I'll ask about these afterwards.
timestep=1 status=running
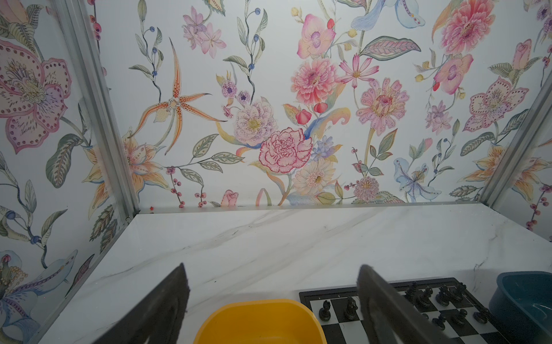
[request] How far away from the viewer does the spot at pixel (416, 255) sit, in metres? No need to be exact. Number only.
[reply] 0.45
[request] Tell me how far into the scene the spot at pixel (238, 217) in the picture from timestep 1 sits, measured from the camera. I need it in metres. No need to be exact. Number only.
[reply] 0.54
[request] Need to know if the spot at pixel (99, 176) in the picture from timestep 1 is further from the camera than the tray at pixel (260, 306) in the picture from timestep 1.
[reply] yes
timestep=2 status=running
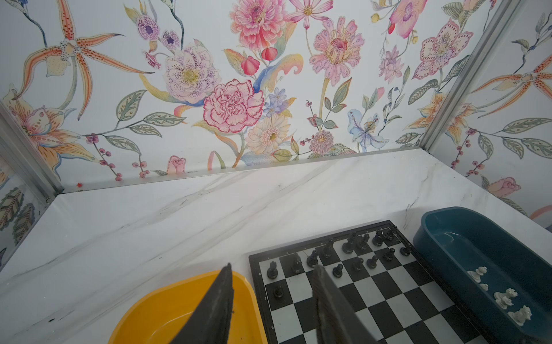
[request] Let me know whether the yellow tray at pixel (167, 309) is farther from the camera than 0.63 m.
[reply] no
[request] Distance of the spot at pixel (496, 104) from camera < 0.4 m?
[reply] no
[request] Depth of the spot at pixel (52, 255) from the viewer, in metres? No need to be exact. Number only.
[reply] 0.34
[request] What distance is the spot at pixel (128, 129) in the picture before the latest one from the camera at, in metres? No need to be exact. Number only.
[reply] 0.49
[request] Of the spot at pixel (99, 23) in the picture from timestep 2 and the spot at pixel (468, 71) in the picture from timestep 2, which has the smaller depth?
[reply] spot at pixel (99, 23) in the picture from timestep 2
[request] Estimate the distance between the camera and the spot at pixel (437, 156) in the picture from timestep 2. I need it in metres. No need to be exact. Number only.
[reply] 0.76
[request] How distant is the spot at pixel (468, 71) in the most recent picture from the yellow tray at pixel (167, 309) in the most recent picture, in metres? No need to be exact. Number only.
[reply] 0.99
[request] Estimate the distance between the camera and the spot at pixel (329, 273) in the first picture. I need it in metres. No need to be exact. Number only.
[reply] 0.40
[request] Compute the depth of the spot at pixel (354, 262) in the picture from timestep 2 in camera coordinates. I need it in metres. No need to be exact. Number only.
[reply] 0.34
